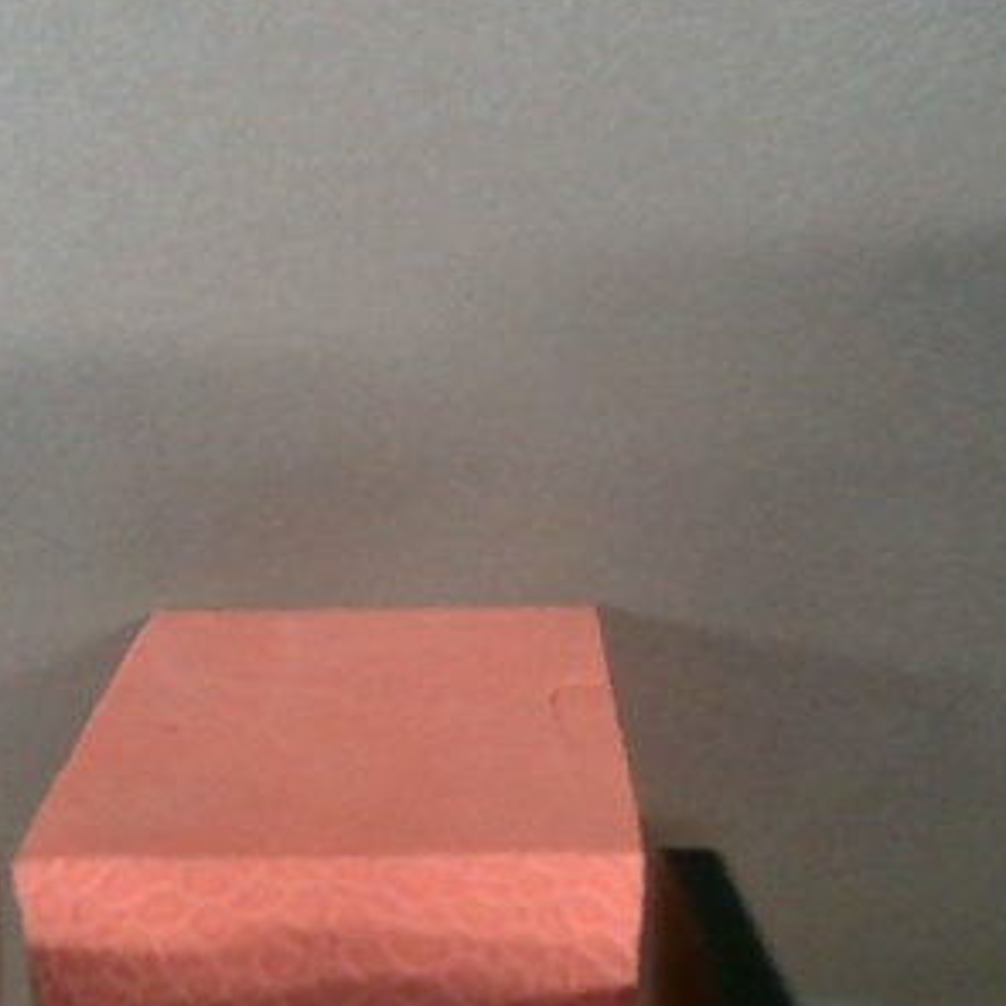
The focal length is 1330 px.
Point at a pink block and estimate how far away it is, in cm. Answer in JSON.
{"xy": [332, 867], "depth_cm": 11.7}
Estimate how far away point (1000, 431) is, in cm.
16.7
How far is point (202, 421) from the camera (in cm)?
17.3
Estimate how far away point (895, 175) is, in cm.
16.1
